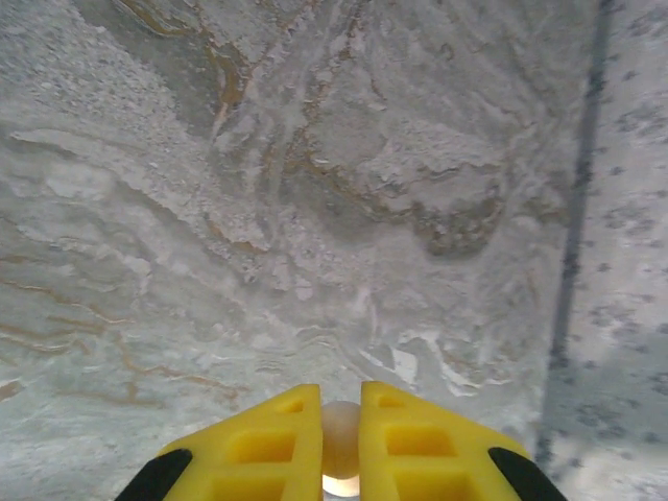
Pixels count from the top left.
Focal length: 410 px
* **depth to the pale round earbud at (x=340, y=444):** 8.9 centimeters
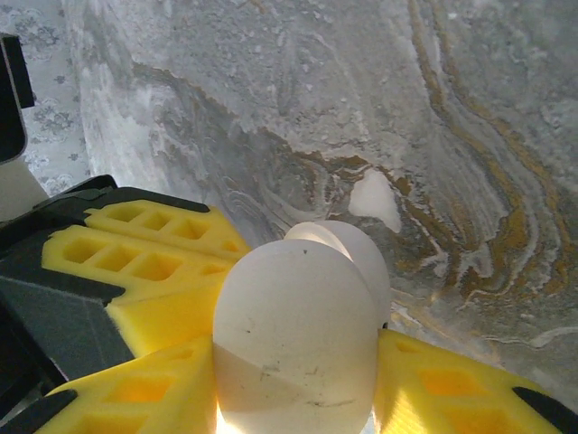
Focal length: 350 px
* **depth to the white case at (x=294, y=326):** 7.8 centimeters
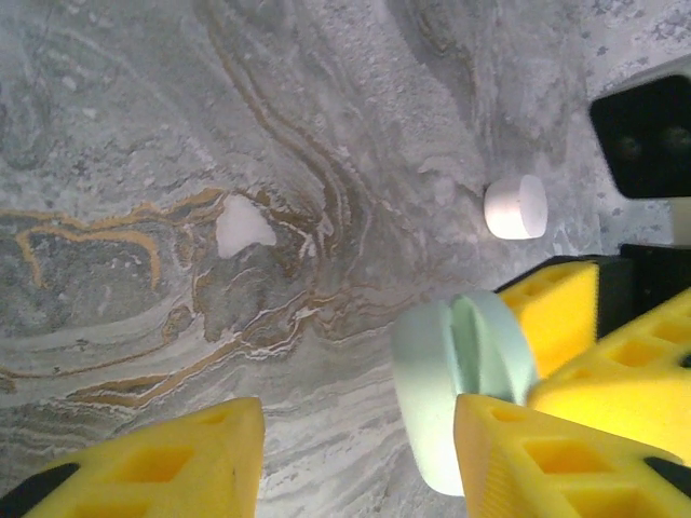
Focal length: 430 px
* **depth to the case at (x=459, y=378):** 11.1 centimeters
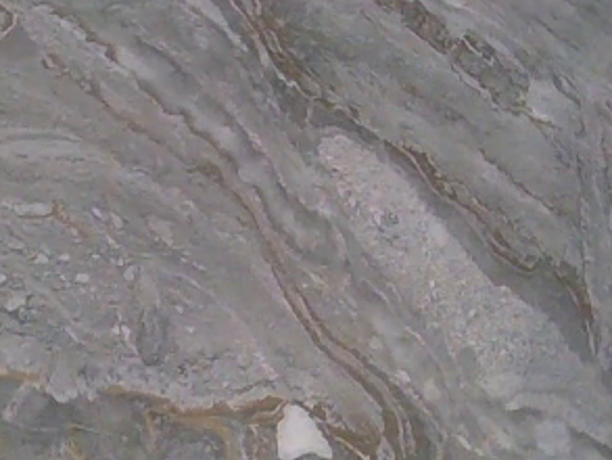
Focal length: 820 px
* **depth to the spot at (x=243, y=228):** 27.3 centimeters
